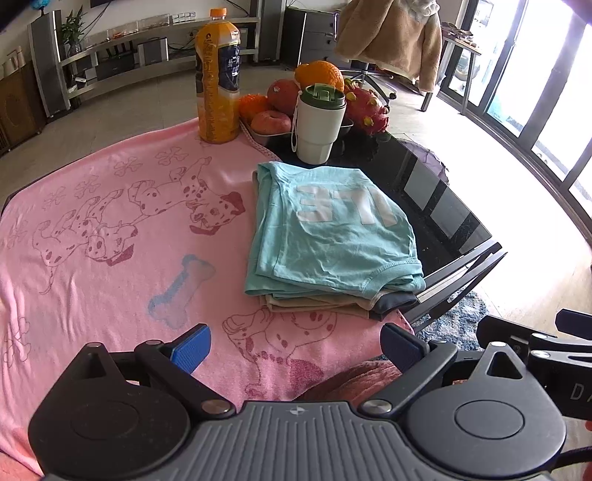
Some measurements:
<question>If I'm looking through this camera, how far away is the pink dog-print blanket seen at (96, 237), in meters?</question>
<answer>0.371 m.</answer>
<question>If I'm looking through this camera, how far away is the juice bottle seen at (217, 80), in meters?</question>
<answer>0.423 m.</answer>
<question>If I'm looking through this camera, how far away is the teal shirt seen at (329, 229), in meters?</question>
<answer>0.360 m.</answer>
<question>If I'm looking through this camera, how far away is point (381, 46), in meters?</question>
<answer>1.186 m.</answer>
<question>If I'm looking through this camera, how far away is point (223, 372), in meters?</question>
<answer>0.289 m.</answer>
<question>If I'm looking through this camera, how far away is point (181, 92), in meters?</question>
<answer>1.568 m.</answer>
